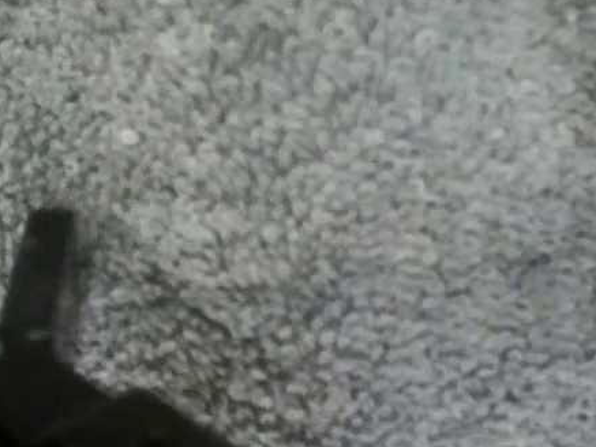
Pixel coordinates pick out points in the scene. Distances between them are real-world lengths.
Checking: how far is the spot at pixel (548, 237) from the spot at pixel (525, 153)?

1.5 centimeters.

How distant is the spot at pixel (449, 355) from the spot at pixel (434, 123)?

4.0 centimeters.

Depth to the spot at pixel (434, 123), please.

16.0 centimeters.

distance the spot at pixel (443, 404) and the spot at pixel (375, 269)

2.7 centimeters.

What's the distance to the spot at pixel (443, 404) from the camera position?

17.4 centimeters.

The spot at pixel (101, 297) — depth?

16.5 centimeters.

